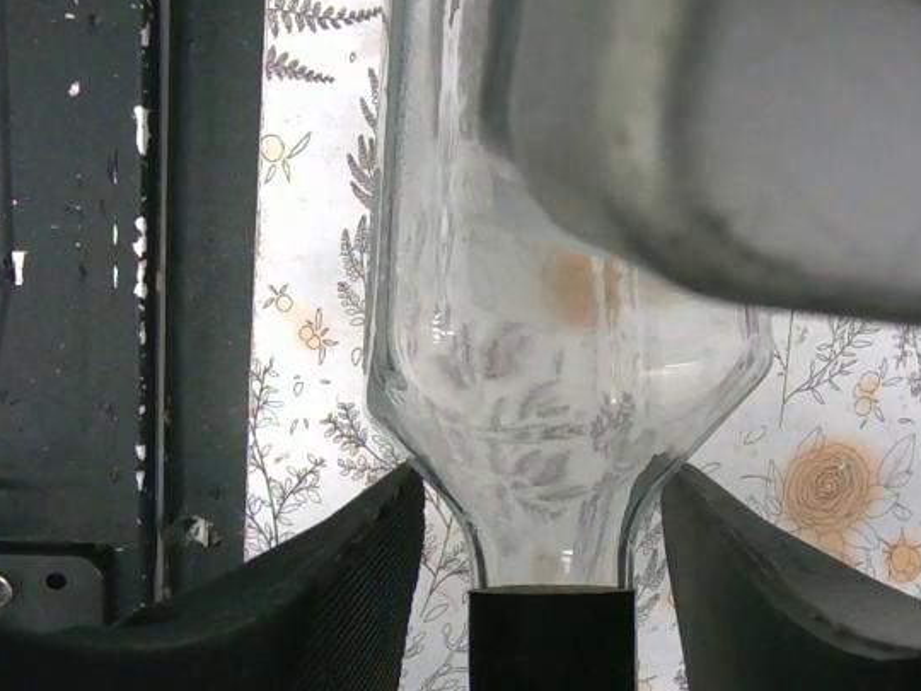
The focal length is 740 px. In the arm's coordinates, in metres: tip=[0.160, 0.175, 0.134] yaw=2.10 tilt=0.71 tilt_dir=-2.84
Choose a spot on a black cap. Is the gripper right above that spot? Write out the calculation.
Black cap: at (550, 633)
Where the gripper would land: (545, 476)
Error right in the image ≈ -0.008 m
Error up in the image ≈ -0.008 m
Image right, in the arm's axes = (cos(yaw), sin(yaw)) = (cos(2.10), sin(2.10)) = (-0.505, 0.863)
Image up, in the arm's axes = (-sin(yaw), cos(yaw)) = (-0.863, -0.505)
Move = error right × image right + error up × image up = -0.008 × (-0.505, 0.863) + (-0.008) × (-0.863, -0.505) = (0.011, -0.003) m
Goal = tip + move = (0.160, 0.175) + (0.011, -0.003) = (0.171, 0.172) m
Length of the move = √(0.011² + (-0.003)²) = 0.011 m
Lined up (within 0.02 m)? 0.011 < 0.02, so yes
